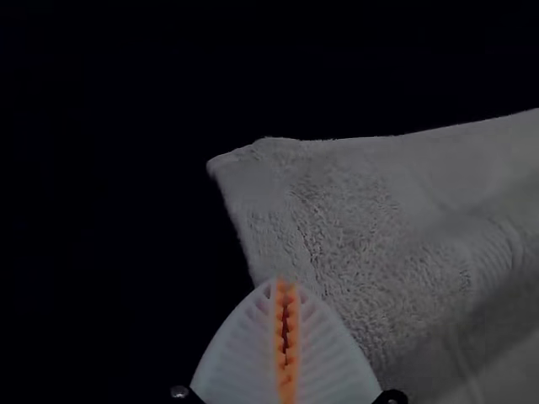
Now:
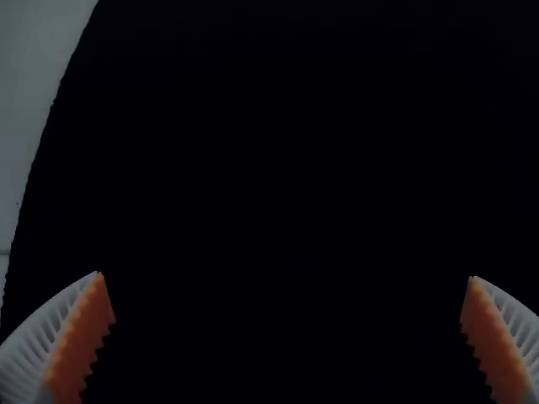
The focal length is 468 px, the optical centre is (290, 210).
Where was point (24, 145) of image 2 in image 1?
out of view
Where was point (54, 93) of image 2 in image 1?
out of view
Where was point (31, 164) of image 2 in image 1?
out of view
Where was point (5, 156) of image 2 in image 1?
out of view
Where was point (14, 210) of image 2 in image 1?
out of view
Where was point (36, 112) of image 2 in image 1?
out of view
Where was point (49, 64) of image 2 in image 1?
out of view
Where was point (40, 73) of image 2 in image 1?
out of view
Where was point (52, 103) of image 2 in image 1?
out of view
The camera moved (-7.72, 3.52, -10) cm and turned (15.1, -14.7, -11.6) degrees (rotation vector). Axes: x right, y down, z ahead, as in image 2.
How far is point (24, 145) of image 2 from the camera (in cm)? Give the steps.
Same point in image 1: out of view, so can't triangulate
Estimated depth ≈ 31.1 cm
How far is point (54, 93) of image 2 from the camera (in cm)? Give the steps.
Same point in image 1: out of view, so can't triangulate
Estimated depth ≈ 34.6 cm
